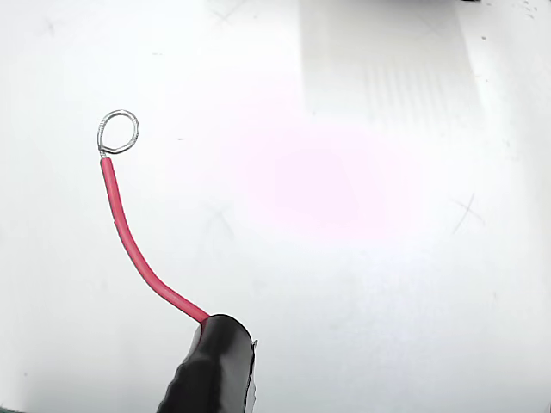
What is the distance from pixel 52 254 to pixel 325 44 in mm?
171

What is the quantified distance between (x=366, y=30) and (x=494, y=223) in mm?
123

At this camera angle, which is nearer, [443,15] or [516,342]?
[516,342]

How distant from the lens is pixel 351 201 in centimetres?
25.8

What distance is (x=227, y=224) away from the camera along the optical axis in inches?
9.98

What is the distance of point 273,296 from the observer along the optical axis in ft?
0.788

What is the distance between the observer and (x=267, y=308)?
0.238 metres

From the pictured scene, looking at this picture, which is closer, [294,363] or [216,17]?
[294,363]

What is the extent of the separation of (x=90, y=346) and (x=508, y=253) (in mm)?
185

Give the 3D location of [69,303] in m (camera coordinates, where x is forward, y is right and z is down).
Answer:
(0.237, -0.096, 0.041)

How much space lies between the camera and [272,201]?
0.258 meters

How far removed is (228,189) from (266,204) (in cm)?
1.8

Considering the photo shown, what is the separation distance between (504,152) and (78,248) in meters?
0.204

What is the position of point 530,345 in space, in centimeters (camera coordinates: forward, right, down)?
(23.0, 10.3, 5.9)

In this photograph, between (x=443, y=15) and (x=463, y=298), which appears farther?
(x=443, y=15)

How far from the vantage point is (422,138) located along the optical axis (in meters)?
0.272

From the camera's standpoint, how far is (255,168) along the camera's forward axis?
0.868 ft

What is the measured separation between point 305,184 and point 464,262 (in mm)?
78

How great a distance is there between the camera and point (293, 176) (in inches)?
10.35

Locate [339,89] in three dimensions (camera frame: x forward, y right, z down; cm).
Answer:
(28.4, 2.3, -5.8)

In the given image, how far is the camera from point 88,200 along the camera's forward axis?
10.12 inches
